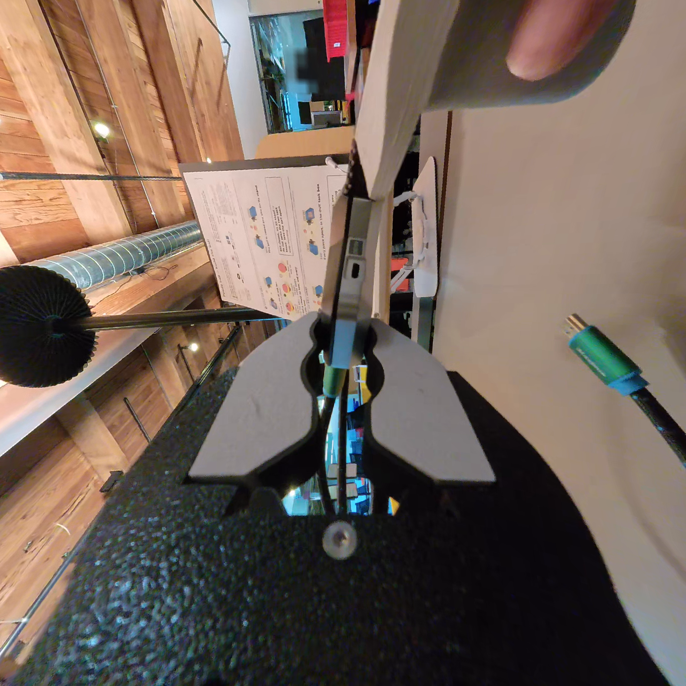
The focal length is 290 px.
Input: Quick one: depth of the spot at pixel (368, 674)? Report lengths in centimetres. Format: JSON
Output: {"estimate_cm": 4}
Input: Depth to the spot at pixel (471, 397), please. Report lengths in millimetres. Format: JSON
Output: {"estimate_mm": 83}
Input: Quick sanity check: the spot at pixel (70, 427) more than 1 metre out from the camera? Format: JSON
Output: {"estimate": true}
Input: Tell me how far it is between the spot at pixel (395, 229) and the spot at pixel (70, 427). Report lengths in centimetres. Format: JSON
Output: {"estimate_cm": 320}
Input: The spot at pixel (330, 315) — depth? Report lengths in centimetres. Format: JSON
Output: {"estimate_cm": 11}
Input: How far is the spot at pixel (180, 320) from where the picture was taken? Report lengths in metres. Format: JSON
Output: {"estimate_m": 0.95}
